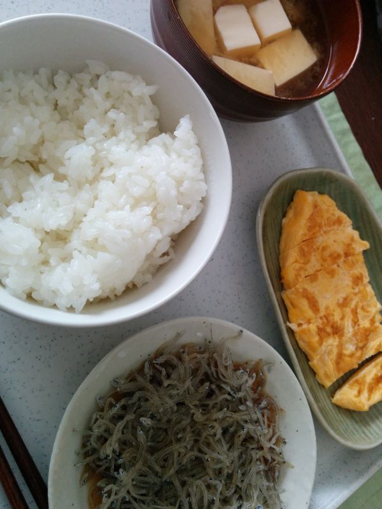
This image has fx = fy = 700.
Please tell me how long the tofu cube at column 247, row 74 is.
Answer:
Roughly 3.3 centimeters
